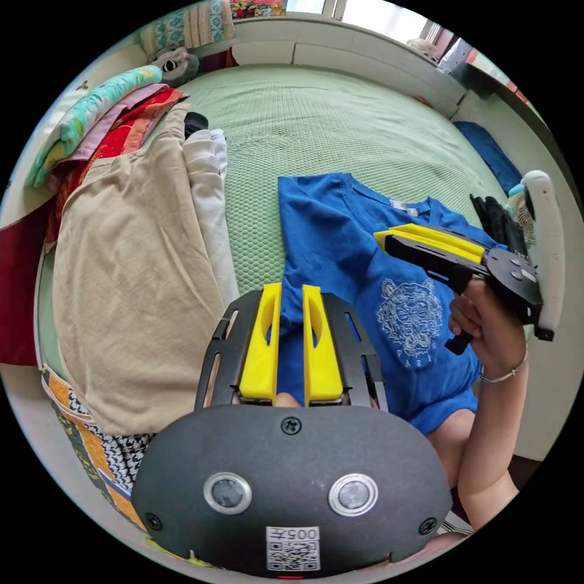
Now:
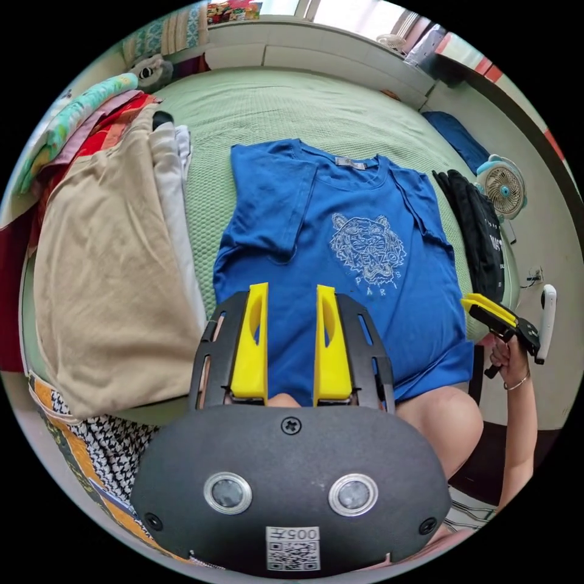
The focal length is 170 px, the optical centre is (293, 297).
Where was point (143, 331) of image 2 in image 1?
[187, 371]
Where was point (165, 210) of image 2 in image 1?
[209, 244]
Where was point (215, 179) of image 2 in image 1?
[256, 197]
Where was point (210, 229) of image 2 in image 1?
[253, 258]
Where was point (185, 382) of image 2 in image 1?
hidden
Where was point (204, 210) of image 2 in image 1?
[245, 234]
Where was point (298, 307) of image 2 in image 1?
hidden
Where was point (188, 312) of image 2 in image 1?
hidden
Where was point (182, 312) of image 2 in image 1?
hidden
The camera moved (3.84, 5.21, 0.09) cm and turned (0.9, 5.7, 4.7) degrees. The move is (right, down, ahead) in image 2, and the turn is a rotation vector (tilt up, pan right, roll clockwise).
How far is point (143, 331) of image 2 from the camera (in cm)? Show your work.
Match in image 1: (187, 371)
Lens distortion: too large to triangulate
Depth by eye ≈ 13.3 cm
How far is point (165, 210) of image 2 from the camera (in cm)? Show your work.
Match in image 1: (209, 244)
Lens distortion: too large to triangulate
Depth by eye ≈ 13.3 cm
